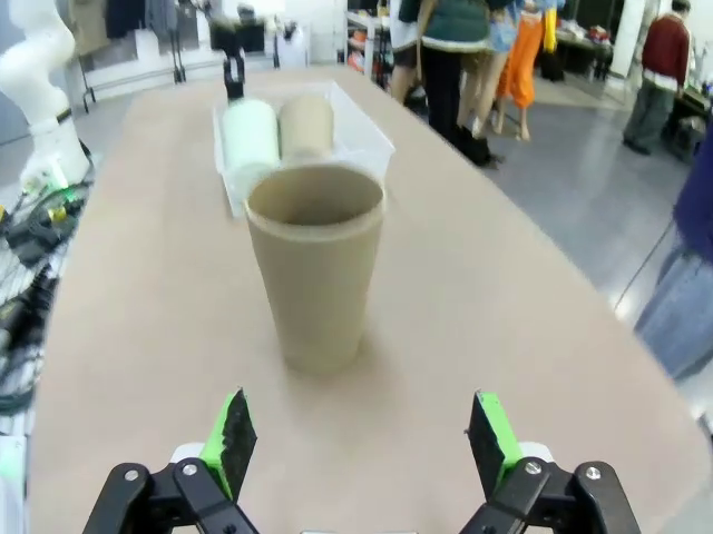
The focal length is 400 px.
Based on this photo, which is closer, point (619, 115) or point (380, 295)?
point (380, 295)

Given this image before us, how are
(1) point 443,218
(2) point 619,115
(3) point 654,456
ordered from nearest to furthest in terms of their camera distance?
(3) point 654,456
(1) point 443,218
(2) point 619,115

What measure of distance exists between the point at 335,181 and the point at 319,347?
12.2cm

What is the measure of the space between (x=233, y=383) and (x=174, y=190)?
335 millimetres

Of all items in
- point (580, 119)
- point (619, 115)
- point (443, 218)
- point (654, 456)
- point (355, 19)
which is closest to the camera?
point (654, 456)

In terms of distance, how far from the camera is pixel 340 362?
32.1cm

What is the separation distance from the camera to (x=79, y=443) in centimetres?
25.7

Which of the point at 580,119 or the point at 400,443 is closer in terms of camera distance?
the point at 400,443

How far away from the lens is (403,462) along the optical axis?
272 millimetres

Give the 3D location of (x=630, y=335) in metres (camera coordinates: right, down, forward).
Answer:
(0.294, 0.059, 0.364)

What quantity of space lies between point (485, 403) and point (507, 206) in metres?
0.459

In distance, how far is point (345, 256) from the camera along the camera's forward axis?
23.5 centimetres

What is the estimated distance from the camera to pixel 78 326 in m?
0.341

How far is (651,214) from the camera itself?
2.197 meters

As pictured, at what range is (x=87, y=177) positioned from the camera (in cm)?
79.0

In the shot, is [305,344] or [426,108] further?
[426,108]

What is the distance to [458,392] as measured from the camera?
1.039 ft

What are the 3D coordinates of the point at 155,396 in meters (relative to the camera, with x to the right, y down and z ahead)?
(-0.169, 0.096, 0.297)

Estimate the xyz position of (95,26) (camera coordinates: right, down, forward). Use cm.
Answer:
(-245.6, -238.5, 262.9)

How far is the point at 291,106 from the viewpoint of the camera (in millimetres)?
528

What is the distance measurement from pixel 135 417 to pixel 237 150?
0.330m

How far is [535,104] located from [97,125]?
4.117m

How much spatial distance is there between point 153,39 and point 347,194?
4.136 m
